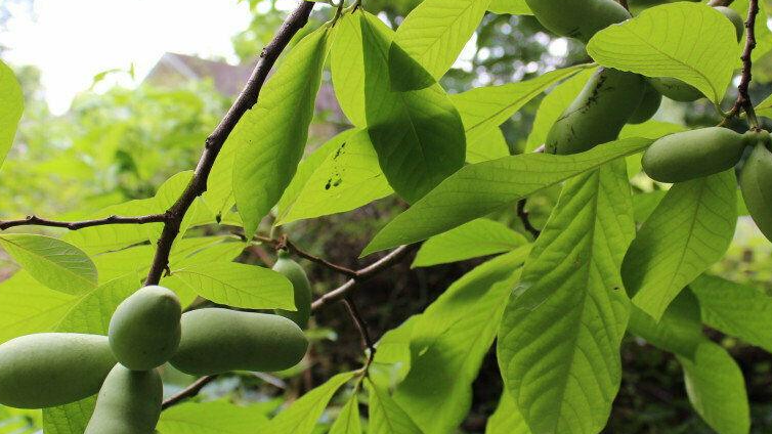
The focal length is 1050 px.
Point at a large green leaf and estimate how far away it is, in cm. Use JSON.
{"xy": [570, 316], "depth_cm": 71.8}
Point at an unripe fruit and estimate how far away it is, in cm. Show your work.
Pixel: (238, 342)
Edge pixels: (180, 344), (307, 341)
Span in pixels = sqrt((307 - 180)**2 + (344 - 341)**2) = 127 px
Physical span ~ 7.8 cm
Distance = focal length * physical span / span in pixels = 1050 * 7.8 / 127 = 64.5 cm
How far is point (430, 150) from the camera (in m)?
0.739
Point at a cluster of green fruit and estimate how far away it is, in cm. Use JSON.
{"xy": [137, 364], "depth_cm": 60.9}
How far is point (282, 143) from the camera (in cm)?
70.7
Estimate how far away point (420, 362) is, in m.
0.939
